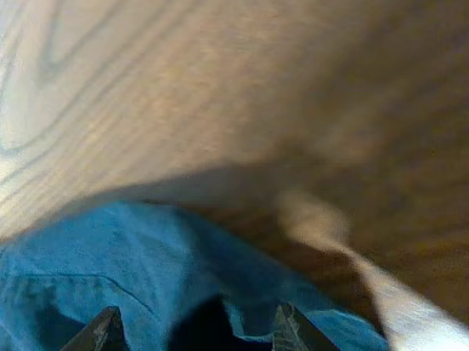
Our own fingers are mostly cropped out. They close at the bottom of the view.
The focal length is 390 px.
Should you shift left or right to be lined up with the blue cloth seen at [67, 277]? left
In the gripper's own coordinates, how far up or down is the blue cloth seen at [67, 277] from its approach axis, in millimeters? down by 61 mm
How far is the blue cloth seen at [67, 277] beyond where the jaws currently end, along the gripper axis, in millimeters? 104 mm
